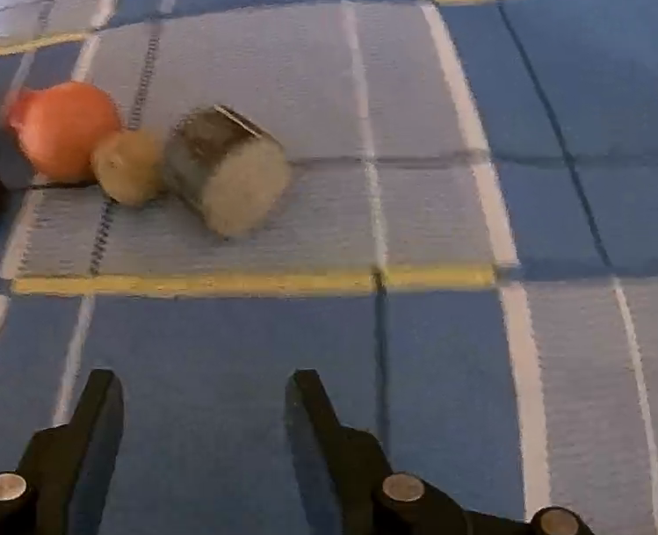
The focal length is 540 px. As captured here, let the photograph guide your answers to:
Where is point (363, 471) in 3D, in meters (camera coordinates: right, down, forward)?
(0.007, 0.033, 0.084)

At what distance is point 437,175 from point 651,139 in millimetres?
99

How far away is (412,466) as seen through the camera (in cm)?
13.2

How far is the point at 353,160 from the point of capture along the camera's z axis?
18.8 cm

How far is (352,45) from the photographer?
0.224 m

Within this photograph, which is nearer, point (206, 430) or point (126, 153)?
point (206, 430)

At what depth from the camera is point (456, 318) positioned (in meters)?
0.155

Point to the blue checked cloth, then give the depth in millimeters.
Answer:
(479, 329), 152 millimeters

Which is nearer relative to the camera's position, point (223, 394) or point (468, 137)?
point (223, 394)

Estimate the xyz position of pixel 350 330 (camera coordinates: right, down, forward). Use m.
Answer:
(0.006, 0.018, 0.155)

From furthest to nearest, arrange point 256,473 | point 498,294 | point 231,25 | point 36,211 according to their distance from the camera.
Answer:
point 231,25 > point 36,211 > point 498,294 > point 256,473

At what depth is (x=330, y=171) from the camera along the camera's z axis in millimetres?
187

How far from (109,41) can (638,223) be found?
25.1 centimetres

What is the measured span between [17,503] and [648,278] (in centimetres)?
18.0

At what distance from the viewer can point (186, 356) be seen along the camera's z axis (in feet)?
0.498

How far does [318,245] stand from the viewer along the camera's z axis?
17.1 centimetres

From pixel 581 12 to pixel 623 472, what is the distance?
0.198 meters

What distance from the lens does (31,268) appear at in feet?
0.561
